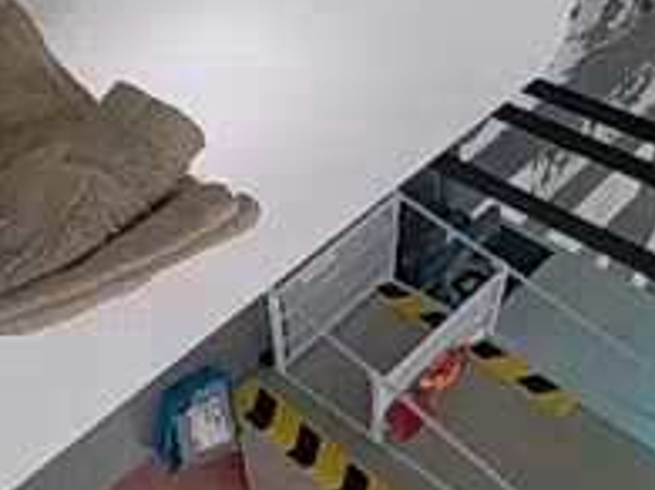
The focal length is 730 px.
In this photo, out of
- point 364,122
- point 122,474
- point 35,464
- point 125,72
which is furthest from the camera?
point 122,474

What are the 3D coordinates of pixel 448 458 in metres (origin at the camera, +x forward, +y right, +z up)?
(2.119, 0.341, -0.616)

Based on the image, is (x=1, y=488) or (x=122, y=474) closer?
(x=1, y=488)

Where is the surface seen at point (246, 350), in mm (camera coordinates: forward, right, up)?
(2229, -255, -328)

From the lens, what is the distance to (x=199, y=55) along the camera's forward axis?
421 millimetres

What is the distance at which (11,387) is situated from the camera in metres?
0.42

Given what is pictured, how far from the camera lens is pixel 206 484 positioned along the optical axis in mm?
2591

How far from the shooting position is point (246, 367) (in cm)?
227.7

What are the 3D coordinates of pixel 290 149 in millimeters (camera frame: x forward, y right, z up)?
(522, -28, 67)

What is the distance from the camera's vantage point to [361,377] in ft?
7.51

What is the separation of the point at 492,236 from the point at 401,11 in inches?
91.65

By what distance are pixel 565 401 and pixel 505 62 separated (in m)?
1.79

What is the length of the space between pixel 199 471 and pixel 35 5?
2.37 metres

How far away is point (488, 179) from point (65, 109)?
198.4cm

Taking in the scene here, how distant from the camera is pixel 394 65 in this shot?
1.869 feet

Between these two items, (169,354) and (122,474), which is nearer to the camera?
(169,354)

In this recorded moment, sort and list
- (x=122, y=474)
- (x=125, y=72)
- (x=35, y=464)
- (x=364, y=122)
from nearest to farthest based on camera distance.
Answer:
(x=125, y=72), (x=35, y=464), (x=364, y=122), (x=122, y=474)

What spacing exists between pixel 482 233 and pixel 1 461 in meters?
2.41

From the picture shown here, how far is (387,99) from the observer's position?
0.59 meters

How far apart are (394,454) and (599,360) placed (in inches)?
29.77

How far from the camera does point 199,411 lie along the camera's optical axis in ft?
6.71

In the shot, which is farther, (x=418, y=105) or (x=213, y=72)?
(x=418, y=105)

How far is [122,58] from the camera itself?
14.99 inches
